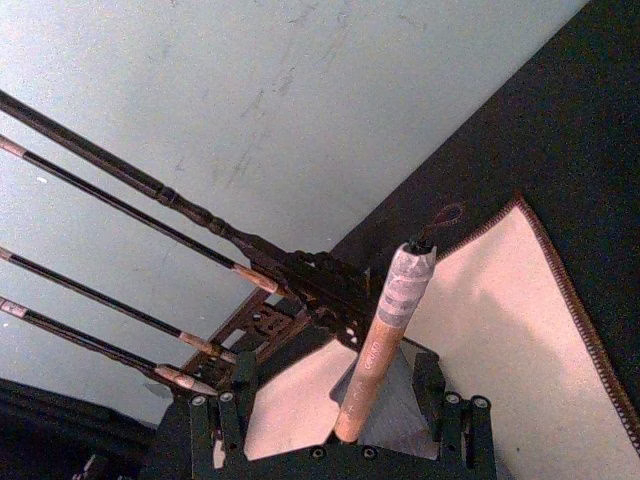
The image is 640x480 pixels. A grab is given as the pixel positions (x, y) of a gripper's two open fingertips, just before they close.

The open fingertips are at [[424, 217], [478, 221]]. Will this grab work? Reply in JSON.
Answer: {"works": false, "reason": "slips"}

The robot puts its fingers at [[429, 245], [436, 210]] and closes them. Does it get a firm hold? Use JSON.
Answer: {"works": false, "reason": "slips"}

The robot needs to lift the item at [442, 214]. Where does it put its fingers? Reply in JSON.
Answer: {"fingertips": [[444, 242], [453, 201]]}

